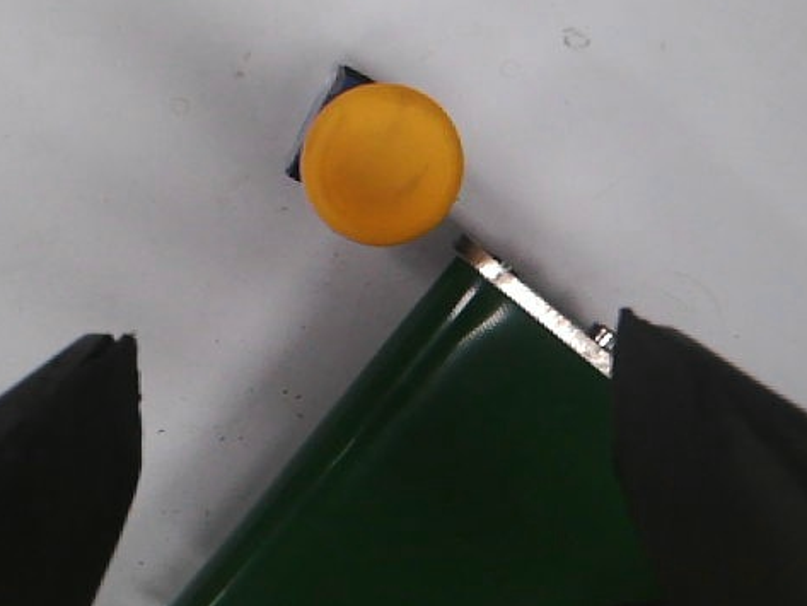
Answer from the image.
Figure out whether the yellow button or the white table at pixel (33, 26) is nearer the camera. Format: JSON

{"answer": "yellow button"}

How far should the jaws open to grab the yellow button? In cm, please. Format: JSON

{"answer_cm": 4.0}

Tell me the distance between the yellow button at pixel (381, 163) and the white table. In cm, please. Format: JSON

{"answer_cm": 12.3}

